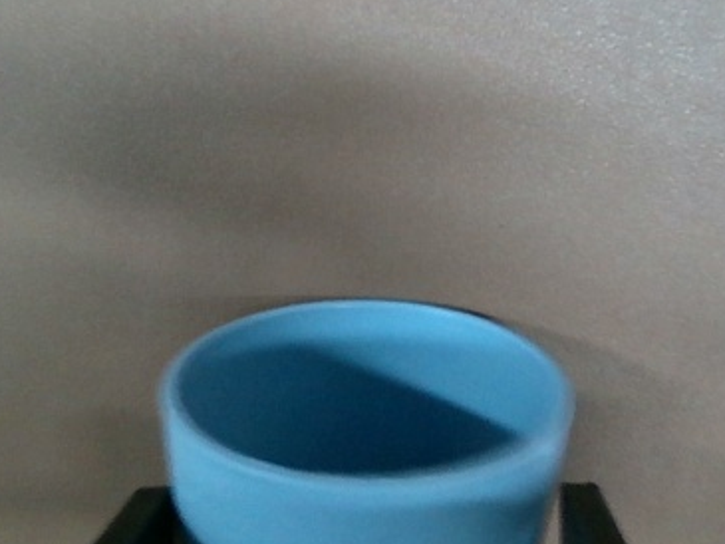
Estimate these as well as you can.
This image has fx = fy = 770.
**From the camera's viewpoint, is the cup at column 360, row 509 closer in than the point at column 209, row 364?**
yep

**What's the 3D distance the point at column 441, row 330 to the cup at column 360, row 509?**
The distance is about 0.067 m.

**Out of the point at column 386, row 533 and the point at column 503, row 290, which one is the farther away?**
That's the point at column 503, row 290.

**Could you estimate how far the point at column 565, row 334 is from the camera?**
The depth is 0.183 m.

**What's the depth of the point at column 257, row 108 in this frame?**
Looks like 0.180 m.

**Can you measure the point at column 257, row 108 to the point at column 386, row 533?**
Around 0.102 m.

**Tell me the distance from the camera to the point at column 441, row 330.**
Around 0.182 m.

